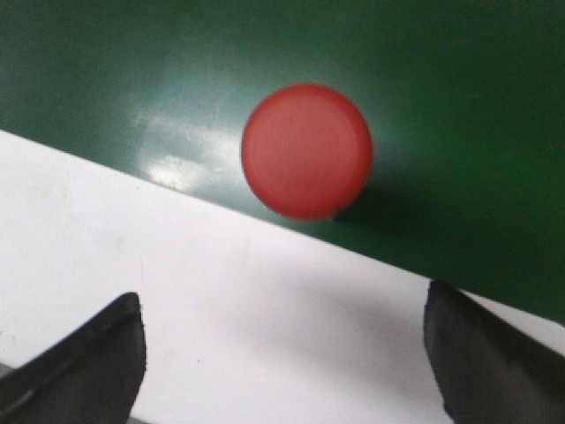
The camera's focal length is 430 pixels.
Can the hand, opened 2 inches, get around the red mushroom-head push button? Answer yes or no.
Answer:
yes
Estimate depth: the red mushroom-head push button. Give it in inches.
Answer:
about 3.4 inches
